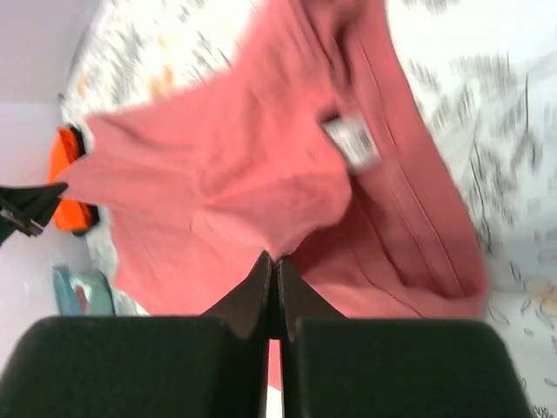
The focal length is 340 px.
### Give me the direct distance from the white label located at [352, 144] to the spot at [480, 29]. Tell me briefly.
About 7.8 cm.

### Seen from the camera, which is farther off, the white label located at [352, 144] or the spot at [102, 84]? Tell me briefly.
Farther: the spot at [102, 84]

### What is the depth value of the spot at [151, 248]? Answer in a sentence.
It's 48.4 cm away.

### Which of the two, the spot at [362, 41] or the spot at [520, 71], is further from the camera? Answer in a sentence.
It would be the spot at [362, 41].

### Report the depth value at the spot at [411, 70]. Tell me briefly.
16.7 cm.

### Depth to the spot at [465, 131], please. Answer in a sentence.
It's 15.3 cm away.

